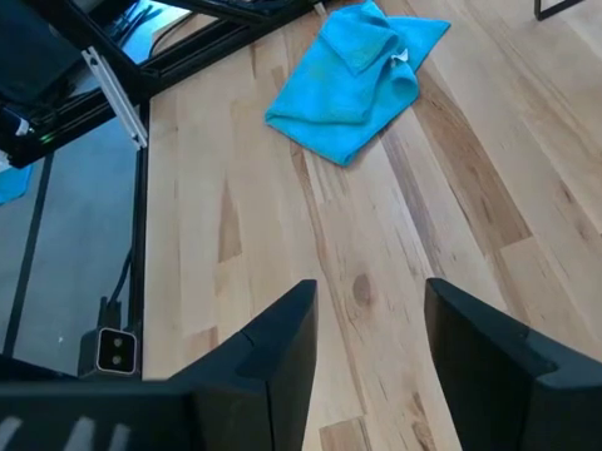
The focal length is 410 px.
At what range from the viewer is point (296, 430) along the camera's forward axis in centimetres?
7.8

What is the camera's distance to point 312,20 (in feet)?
1.970

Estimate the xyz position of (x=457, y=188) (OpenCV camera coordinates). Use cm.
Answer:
(15.0, -3.5, 37.7)

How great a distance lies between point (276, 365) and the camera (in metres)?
0.062

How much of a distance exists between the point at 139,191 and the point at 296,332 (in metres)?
0.566

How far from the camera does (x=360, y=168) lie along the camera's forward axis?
0.438 metres

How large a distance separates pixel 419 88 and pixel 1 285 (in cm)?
258.5

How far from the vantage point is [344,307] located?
37.4 cm

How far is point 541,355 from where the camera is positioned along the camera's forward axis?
0.204ft

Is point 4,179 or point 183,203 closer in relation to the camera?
point 183,203

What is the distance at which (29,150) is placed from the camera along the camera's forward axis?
0.753 meters

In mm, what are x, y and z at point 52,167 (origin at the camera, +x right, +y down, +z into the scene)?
(-1549, -365, 2671)

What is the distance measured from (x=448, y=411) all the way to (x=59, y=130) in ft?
2.496

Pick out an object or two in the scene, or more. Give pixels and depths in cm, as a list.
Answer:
- light blue cloth (355,75): 48.7 cm

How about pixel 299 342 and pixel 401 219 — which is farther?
pixel 401 219

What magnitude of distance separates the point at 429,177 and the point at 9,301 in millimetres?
2478

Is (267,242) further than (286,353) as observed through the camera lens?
Yes

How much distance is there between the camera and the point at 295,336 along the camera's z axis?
7.2 cm
